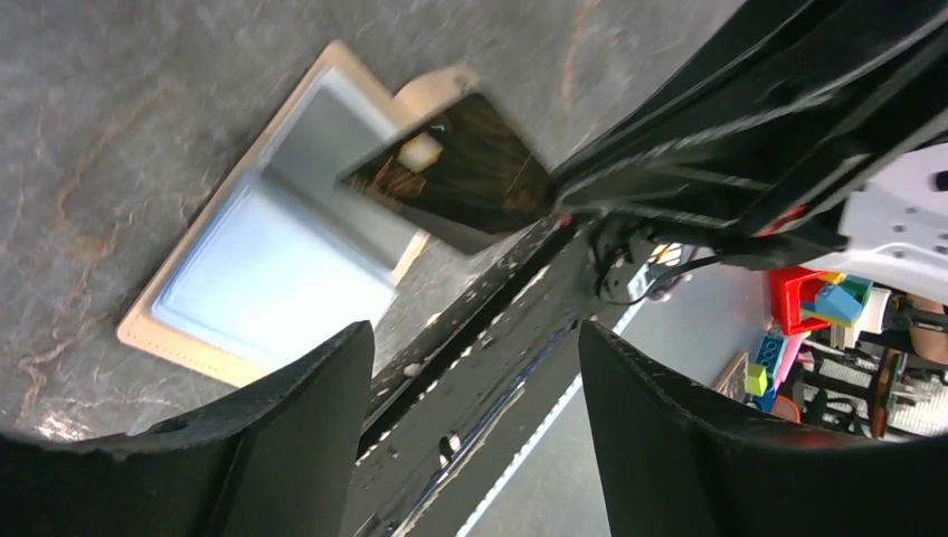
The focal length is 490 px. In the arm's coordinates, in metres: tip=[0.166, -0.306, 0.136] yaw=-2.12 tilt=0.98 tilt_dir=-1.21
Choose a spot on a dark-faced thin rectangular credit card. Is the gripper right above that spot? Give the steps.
Dark-faced thin rectangular credit card: pixel (458, 176)
Going straight down, the gripper lands at: (314, 279)
Gap right in the image ≈ 0.003 m
Gap up in the image ≈ 0.047 m
Image right, in the arm's axes = (cos(yaw), sin(yaw)) = (cos(-2.12), sin(-2.12)) = (-0.522, -0.853)
Image up, in the arm's axes = (-sin(yaw), cos(yaw)) = (0.853, -0.522)
Move = gap right × image right + gap up × image up = 0.003 × (-0.522, -0.853) + 0.047 × (0.853, -0.522) = (0.039, -0.027) m
Goal = tip + move = (0.166, -0.306) + (0.039, -0.027) = (0.205, -0.333) m
Distance to move = √(0.039² + (-0.027)²) = 0.047 m
Lined up (within 0.02 m)? 0.047 ≥ 0.02, so no
